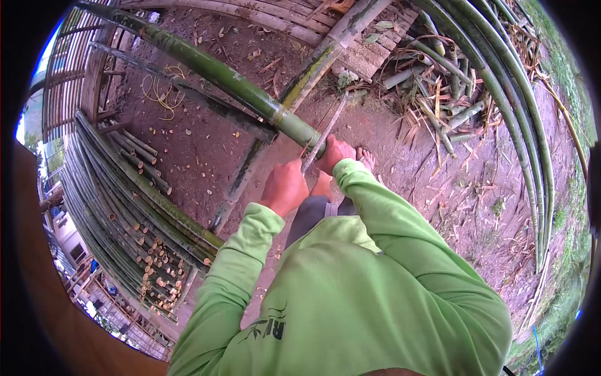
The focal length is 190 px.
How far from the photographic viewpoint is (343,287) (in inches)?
8.59

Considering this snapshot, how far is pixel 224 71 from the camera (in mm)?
372

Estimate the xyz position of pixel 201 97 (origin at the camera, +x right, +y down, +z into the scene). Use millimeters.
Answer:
(-311, -273, 467)

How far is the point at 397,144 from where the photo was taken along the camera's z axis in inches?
40.74

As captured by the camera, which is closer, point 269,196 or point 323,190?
point 269,196

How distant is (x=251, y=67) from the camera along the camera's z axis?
3.190ft

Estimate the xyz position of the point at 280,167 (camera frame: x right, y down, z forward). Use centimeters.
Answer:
(-4.7, -3.8, 34.4)

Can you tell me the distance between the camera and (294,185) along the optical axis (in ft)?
1.129

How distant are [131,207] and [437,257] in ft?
4.366

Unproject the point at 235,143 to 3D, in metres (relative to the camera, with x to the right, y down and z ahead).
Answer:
(-0.457, -0.293, 1.175)

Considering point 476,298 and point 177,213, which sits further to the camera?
point 177,213

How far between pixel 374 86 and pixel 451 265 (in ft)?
3.140

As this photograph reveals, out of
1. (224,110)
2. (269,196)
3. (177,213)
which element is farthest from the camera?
(177,213)

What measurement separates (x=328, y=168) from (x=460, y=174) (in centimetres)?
116.7

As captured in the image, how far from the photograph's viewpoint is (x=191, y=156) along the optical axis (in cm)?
125.8

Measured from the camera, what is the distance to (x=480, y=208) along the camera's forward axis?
109.7 centimetres

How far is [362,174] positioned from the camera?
431 millimetres

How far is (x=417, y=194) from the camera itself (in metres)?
1.149

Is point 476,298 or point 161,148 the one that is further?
point 161,148

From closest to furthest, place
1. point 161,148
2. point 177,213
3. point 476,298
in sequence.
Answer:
1. point 476,298
2. point 177,213
3. point 161,148

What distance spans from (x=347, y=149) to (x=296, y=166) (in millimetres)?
184

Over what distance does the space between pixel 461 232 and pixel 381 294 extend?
5.330 feet

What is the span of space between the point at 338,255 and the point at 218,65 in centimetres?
50.0
